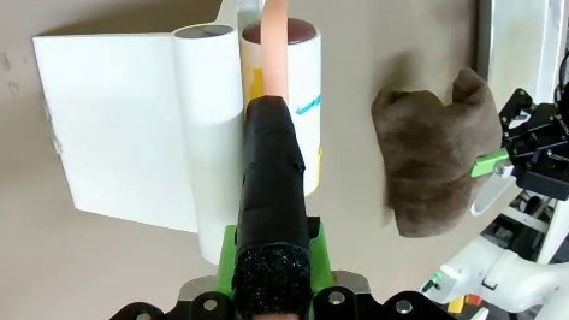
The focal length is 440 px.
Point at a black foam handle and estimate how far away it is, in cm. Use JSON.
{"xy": [272, 212], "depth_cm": 12.2}
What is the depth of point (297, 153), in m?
0.151
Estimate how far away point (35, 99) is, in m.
0.214
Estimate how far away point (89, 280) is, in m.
0.263
